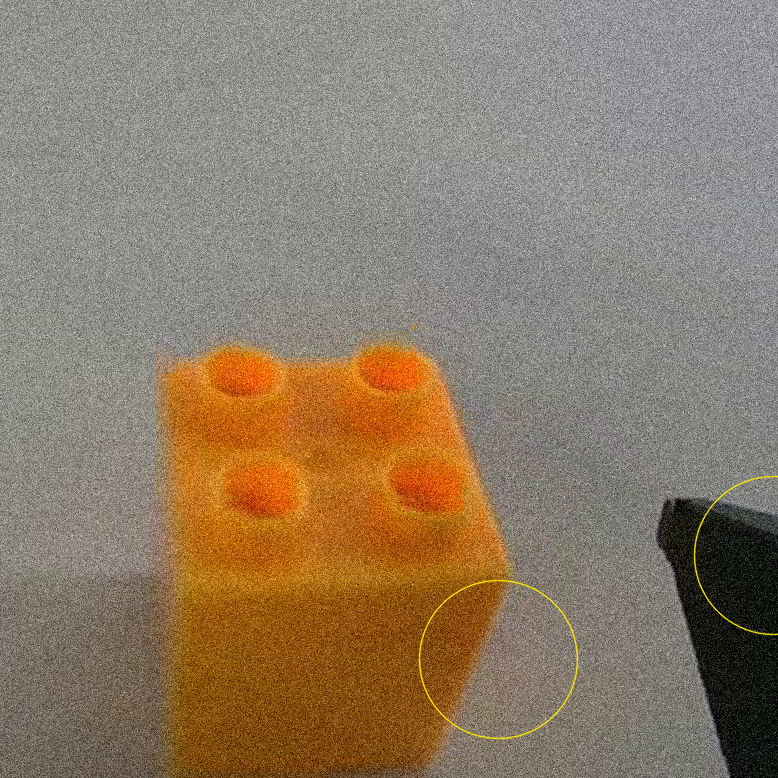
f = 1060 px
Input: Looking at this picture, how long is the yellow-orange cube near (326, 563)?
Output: 48 mm
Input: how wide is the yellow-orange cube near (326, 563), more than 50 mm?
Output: no
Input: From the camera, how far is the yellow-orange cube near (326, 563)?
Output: 103 mm
